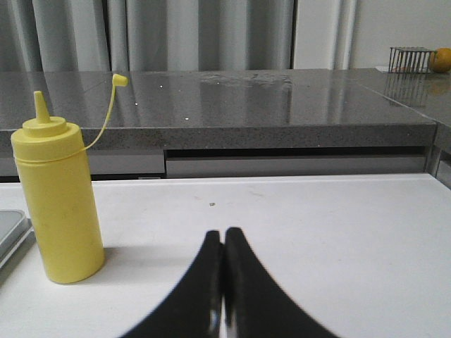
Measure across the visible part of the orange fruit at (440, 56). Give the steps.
Physical size ~ 6.7 cm
Edge pixels: (440, 48), (440, 72)
Size in pixels = 72 - 48 = 24 px
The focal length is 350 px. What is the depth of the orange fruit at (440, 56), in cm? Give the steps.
Depth = focal length * physical size / size in pixels = 350 * 6.7 / 24 = 97.7 cm
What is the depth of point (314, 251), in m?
0.42
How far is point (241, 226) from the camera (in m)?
0.47
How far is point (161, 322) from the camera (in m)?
0.07
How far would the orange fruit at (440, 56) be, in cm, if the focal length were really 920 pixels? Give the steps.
Depth = focal length * physical size / size in pixels = 920 * 6.7 / 24 = 256.8 cm
